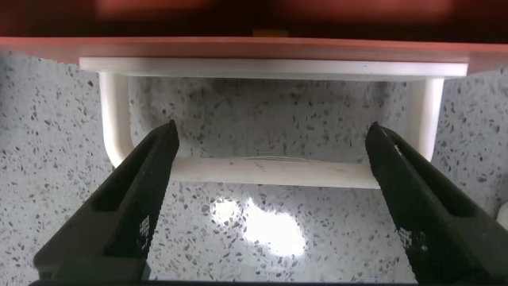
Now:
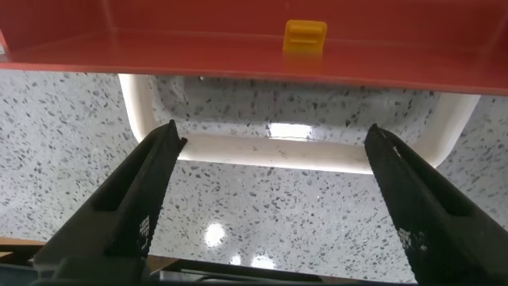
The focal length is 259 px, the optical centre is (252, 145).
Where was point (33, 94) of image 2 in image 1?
out of view
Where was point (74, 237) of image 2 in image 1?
on the gripper
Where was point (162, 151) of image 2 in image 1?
on the gripper
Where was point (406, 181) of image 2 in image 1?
on the gripper
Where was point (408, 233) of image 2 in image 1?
on the gripper
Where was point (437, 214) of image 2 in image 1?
on the gripper
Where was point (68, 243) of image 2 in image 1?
on the gripper
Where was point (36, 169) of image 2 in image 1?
out of view
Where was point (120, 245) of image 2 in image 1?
on the gripper
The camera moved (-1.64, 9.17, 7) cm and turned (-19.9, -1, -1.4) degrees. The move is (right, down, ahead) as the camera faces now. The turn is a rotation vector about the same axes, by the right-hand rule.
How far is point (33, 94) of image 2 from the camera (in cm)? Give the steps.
Same point in image 1: out of view, so can't triangulate
Depth ~ 15.1 cm
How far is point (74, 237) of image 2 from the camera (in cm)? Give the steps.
Same point in image 1: it moves with the camera, so can't triangulate
Depth ~ 6.4 cm
